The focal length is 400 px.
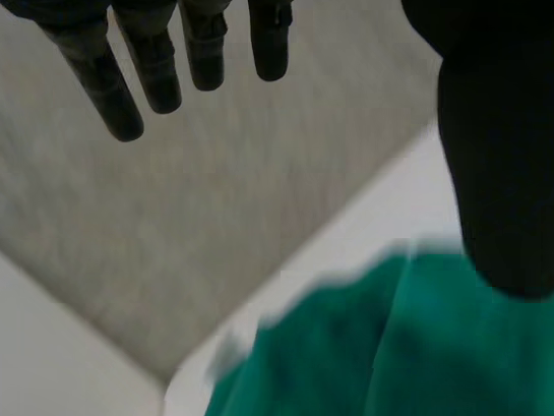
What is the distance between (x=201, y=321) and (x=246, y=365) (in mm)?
328

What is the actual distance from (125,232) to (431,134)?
461 mm

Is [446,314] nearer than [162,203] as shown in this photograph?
Yes

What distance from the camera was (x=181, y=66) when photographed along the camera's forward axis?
0.53m

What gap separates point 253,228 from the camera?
58.3 cm

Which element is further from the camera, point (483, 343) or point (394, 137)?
point (394, 137)

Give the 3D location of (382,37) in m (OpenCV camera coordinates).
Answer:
(0.154, -0.248, 0.588)

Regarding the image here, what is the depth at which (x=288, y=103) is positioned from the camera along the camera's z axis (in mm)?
571

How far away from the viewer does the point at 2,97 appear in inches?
19.57

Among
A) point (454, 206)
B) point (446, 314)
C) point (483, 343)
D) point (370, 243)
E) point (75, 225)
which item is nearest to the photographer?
point (483, 343)

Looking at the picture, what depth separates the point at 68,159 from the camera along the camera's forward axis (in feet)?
1.71

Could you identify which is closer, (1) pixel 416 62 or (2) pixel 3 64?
(2) pixel 3 64

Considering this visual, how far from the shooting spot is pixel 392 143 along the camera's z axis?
611 mm

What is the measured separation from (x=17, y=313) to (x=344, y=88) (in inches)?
19.93

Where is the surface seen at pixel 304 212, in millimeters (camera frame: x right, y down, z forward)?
(41, 7, 595)

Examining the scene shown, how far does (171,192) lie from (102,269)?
0.14 metres

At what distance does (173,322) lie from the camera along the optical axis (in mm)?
575

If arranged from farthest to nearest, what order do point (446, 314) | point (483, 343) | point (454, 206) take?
point (454, 206)
point (446, 314)
point (483, 343)

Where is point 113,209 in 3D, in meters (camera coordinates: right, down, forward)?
(-0.221, 0.002, 0.540)

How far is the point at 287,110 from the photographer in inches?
22.51

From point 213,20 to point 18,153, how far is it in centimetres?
48.2

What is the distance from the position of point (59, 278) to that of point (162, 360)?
0.18 m

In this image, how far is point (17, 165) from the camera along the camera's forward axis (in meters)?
0.51
